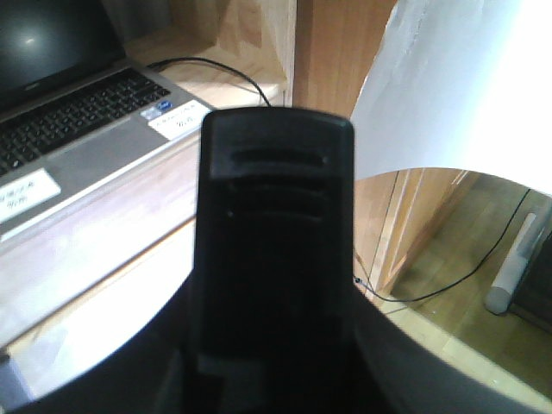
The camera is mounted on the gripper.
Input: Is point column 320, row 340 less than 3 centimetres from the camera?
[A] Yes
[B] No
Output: [B]
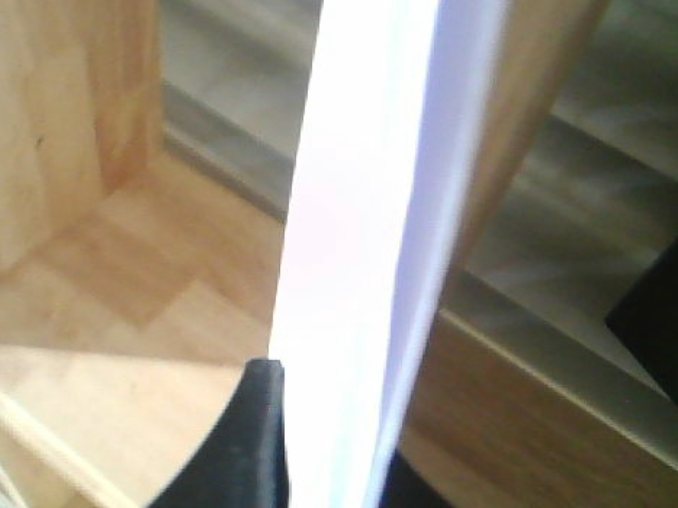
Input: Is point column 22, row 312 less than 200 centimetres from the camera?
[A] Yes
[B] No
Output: [A]
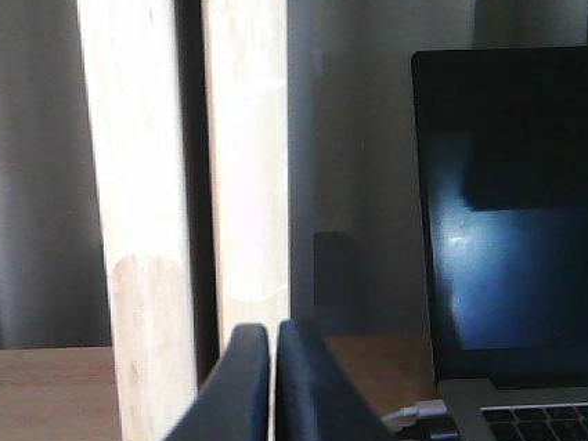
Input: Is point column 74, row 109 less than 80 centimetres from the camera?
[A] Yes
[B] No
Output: [A]
